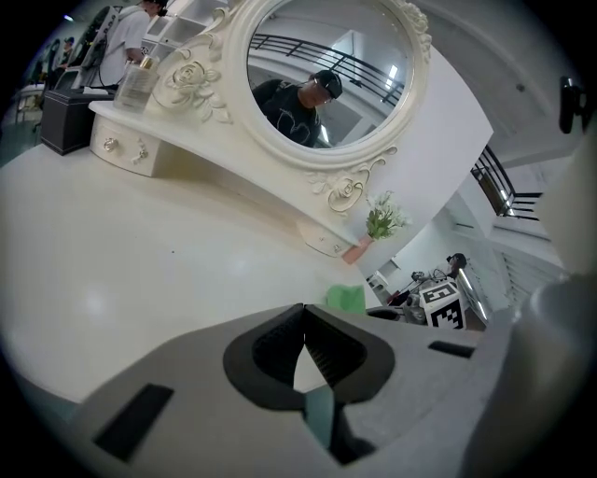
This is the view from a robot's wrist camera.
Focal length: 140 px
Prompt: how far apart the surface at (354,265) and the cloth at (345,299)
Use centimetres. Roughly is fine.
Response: 33 centimetres

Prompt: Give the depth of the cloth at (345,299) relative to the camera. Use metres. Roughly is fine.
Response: 0.25 metres

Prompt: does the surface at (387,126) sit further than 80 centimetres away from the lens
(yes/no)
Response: no

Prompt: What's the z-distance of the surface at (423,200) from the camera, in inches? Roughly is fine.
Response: 22 inches

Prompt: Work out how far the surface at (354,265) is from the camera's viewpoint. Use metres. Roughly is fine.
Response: 0.55 metres

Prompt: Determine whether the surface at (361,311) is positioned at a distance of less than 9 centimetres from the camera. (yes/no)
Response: no

